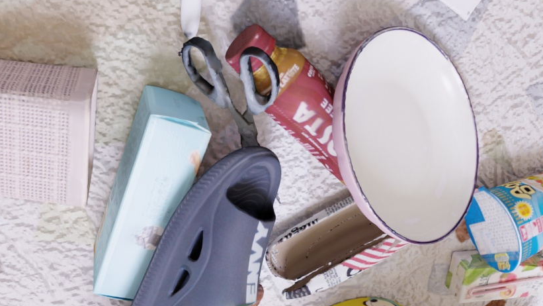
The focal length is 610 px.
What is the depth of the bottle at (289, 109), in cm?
53.8
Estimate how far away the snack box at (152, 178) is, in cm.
52.1
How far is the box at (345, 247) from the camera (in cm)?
62.6
